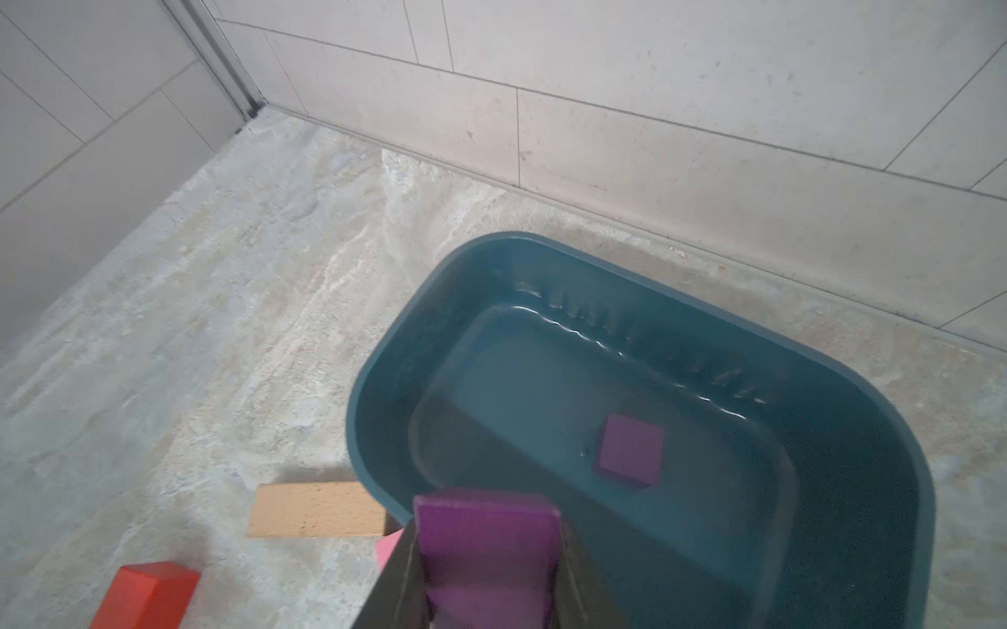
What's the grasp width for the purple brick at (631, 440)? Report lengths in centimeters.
Around 3.3 centimeters

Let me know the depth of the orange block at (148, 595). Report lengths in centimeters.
Around 19.8 centimeters

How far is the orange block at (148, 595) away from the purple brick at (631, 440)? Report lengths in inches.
Around 11.2 inches

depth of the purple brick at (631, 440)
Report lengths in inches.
Around 7.7 inches

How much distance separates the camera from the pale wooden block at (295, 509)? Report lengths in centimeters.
Around 22.1 centimeters

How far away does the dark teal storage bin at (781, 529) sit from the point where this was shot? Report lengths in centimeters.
Around 19.2 centimeters

